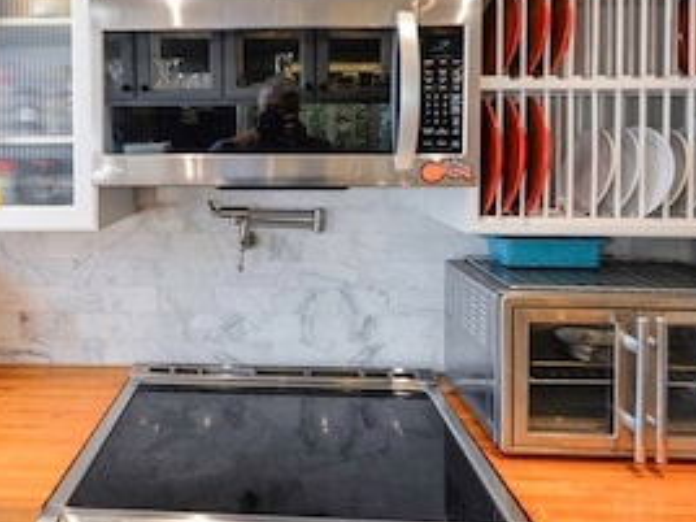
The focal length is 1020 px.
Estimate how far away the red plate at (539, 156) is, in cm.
193.9
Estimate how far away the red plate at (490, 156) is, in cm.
192.8
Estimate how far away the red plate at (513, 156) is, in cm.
193.3
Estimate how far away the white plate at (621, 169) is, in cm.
195.9
